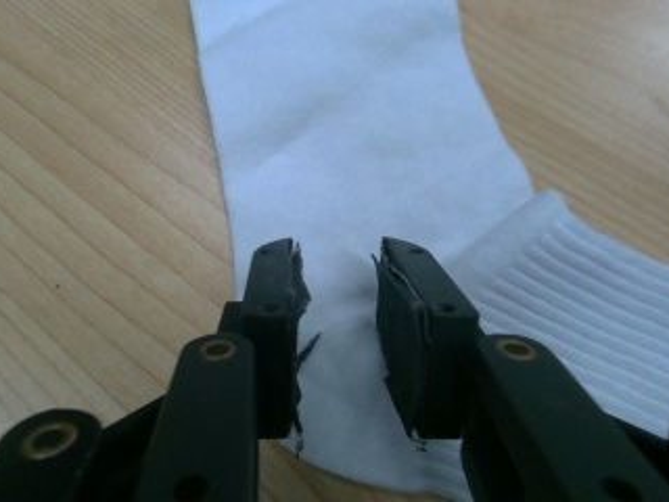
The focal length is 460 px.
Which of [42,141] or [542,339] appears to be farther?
[42,141]

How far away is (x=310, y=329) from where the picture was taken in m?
0.117

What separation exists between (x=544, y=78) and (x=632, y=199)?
0.145ft

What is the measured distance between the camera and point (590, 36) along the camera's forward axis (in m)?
0.147

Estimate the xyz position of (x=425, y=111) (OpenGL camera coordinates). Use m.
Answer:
(0.027, 0.042, -0.139)

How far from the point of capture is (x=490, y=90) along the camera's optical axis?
5.56 inches

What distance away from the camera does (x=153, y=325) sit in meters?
0.118

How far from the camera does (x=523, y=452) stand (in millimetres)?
55

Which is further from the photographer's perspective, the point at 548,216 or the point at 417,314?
the point at 548,216

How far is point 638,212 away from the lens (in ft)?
0.414

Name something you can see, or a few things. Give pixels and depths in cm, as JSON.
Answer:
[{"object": "flat sock", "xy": [356, 126], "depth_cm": 13.8}]

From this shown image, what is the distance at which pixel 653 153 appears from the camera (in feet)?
0.433

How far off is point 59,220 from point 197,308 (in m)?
0.053

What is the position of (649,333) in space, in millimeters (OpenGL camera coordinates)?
(75, -20, -115)

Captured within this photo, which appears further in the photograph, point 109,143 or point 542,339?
point 109,143

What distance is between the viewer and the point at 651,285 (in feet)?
0.390

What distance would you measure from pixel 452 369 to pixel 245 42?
0.128 meters

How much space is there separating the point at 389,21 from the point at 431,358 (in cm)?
12.3
